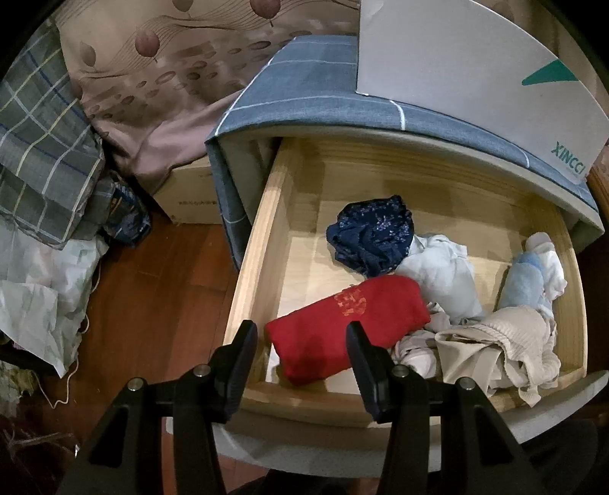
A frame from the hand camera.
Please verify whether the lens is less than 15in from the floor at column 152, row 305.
No.
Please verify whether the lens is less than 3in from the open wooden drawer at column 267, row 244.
No.
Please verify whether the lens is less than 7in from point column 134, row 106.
No.
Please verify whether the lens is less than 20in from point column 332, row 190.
Yes.
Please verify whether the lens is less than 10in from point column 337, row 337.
Yes.
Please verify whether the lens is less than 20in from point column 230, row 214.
Yes.
